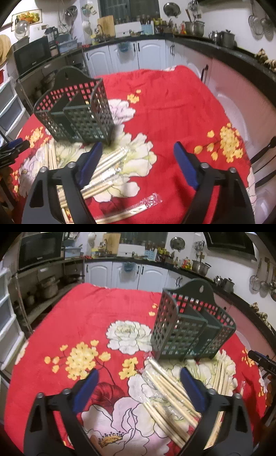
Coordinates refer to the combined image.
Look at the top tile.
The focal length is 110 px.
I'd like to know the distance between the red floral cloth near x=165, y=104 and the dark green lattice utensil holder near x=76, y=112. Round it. I'd say 22 centimeters.
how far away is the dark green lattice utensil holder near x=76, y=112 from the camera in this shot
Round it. The camera is 16 centimeters from the dark green lattice utensil holder near x=76, y=112.
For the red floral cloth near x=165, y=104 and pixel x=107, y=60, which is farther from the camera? That would be pixel x=107, y=60.
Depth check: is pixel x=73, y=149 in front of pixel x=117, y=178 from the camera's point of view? no
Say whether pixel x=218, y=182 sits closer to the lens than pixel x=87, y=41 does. yes
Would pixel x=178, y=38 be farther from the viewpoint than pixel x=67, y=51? no
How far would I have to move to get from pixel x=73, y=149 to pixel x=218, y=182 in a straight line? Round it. Somewhere around 26 centimeters.
